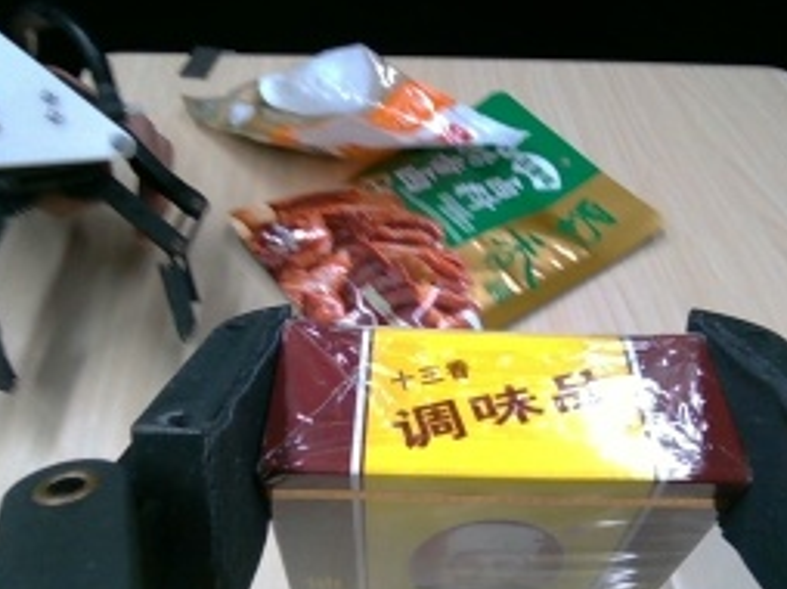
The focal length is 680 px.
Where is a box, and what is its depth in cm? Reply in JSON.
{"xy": [506, 469], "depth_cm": 7.4}
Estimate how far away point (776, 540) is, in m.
0.075
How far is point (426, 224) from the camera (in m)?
0.412
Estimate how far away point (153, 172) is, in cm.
31.5
